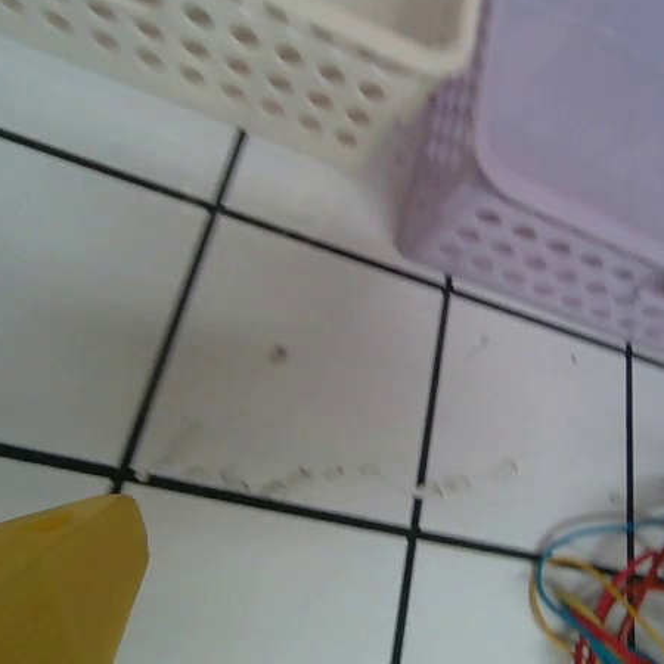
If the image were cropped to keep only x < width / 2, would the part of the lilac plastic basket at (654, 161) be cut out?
yes
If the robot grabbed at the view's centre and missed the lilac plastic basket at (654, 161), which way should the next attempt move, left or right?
right
